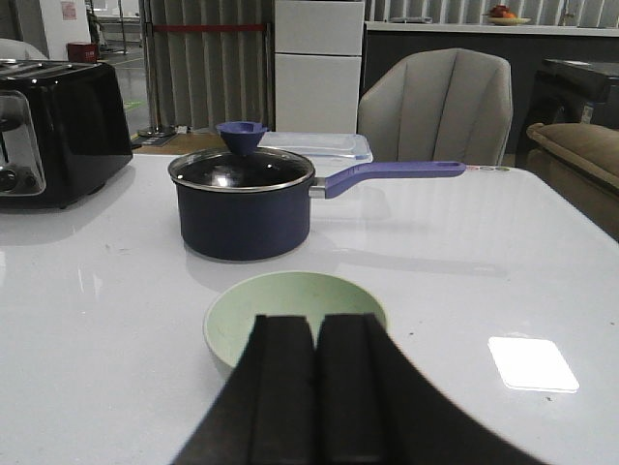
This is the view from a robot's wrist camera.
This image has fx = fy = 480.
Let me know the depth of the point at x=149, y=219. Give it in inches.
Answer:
25.5 inches
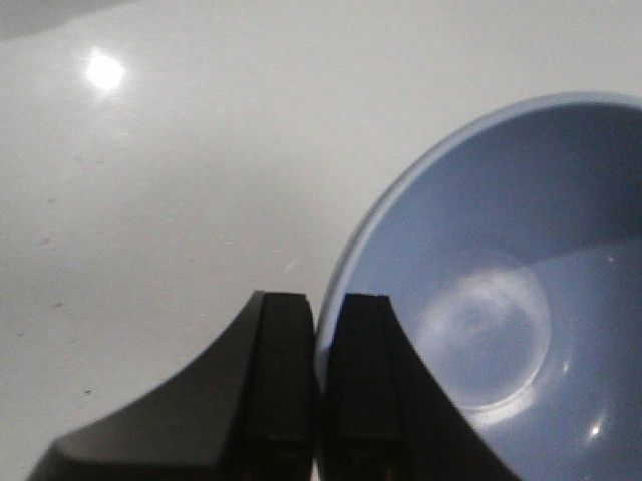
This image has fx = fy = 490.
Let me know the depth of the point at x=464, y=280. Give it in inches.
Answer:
6.4 inches
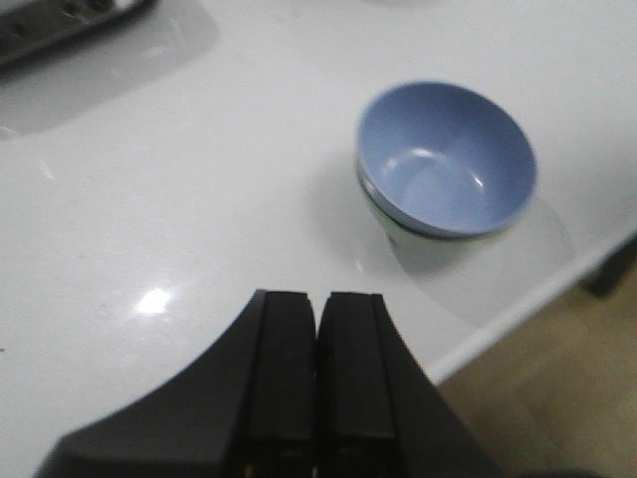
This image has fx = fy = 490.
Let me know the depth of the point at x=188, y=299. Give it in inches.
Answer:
15.0 inches
